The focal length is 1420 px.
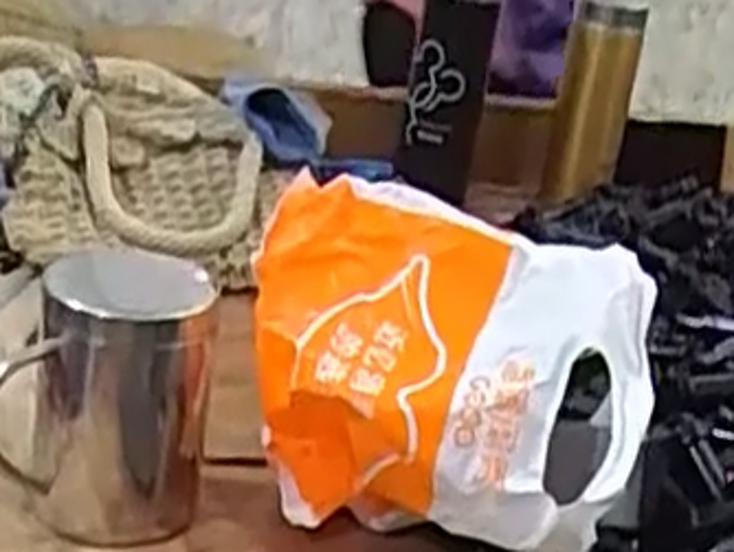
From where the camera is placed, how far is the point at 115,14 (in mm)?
2584

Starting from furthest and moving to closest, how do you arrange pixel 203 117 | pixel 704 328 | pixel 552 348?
pixel 203 117
pixel 704 328
pixel 552 348

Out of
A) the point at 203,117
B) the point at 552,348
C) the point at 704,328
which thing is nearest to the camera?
the point at 552,348

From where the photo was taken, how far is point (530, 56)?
1.54 m

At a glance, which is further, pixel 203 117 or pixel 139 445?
pixel 203 117

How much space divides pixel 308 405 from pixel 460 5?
0.54 m

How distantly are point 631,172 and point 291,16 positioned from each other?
1361 mm

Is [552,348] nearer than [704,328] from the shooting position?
Yes

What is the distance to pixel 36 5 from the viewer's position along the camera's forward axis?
8.317 ft

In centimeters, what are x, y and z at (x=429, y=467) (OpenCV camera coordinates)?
(2.7, 8.4, 61.8)

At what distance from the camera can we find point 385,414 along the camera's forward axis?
2.074 ft

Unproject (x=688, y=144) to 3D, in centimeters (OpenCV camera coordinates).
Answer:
(29.4, -12.0, 129.3)

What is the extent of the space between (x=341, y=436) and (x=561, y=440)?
0.10m

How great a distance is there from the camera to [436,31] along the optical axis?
3.674 feet

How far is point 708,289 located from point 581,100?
0.26 meters

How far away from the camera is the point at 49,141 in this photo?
946 millimetres

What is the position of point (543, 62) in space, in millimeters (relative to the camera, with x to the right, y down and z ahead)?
(193, -231, 1554)

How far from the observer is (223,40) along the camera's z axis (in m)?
2.66

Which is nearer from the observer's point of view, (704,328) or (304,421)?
(304,421)

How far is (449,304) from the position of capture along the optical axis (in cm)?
65.8

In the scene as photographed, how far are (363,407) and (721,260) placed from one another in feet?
1.50

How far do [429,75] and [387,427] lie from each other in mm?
550

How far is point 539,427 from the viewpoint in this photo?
61.8cm
